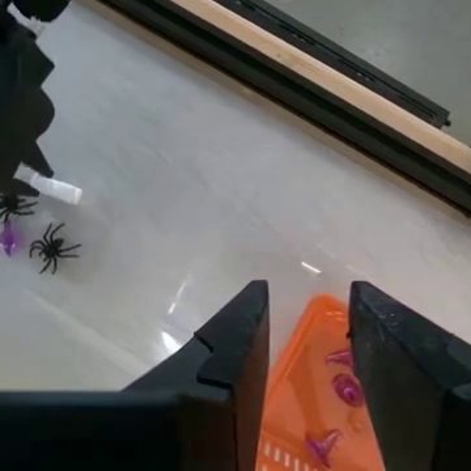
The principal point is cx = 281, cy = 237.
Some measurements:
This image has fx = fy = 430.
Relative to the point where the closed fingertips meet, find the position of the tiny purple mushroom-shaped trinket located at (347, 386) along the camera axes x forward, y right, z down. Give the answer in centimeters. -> (17.0, 3.5, 8.3)
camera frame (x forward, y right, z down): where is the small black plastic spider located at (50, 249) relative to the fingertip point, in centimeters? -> (17.4, -16.3, -0.7)
